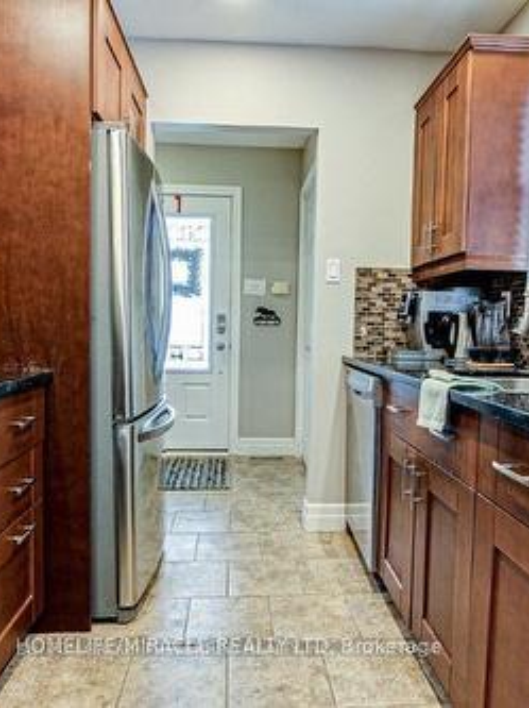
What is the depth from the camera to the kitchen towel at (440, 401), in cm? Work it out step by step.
Edge pixels: (420, 388), (498, 388)
Physical size parallel to the image plane ~ 21.6 cm
Size in the image = 498 - 420 = 78 px
Focal length ~ 570 px
Depth = focal length * physical size / size in the image = 570 * 21.6 / 78 = 157.8 cm
